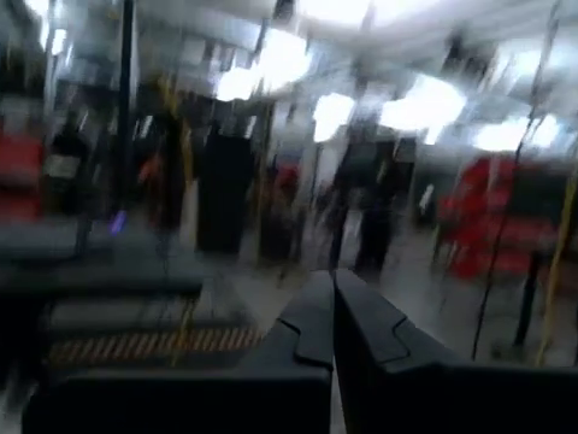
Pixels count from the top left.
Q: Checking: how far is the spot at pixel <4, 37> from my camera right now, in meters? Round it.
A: I'd estimate 3.07 m.
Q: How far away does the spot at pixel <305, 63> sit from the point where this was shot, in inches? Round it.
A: Maybe 161 in.
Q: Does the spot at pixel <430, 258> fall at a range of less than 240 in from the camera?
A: yes
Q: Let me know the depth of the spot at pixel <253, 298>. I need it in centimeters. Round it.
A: It's roughly 341 cm from the lens.
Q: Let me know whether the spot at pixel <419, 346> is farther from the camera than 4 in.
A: no
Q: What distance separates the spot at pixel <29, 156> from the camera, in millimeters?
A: About 1940 mm.
